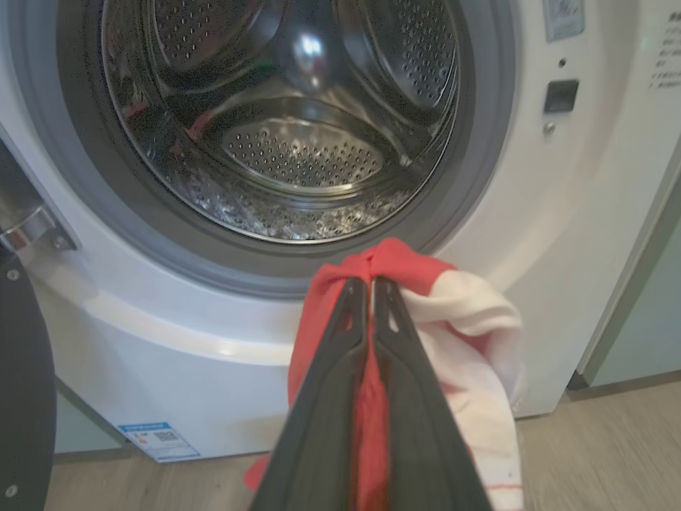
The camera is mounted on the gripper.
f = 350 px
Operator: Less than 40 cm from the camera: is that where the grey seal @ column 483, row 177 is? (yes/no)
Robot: Yes
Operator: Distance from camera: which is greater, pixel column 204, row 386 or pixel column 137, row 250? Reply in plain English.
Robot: Measured from the camera, the farther of pixel column 204, row 386 and pixel column 137, row 250 is pixel column 204, row 386.
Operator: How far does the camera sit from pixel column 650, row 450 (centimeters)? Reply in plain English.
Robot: The camera is separated from pixel column 650, row 450 by 45.2 cm.
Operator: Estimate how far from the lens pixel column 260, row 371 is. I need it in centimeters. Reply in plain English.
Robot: The image puts pixel column 260, row 371 at a depth of 40.4 cm.
